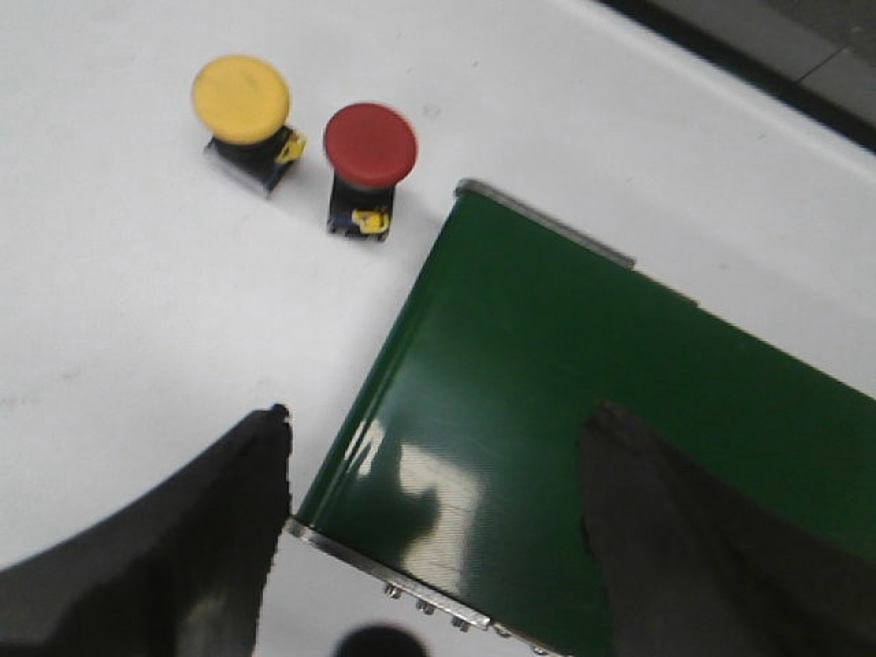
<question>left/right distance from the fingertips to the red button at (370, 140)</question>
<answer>left: 2.5 centimeters</answer>
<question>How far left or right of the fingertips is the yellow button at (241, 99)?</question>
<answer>left: 7.6 centimeters</answer>
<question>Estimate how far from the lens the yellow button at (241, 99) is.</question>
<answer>27.1 centimeters</answer>
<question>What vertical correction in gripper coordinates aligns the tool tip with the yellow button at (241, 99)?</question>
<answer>up: 5.2 centimeters</answer>
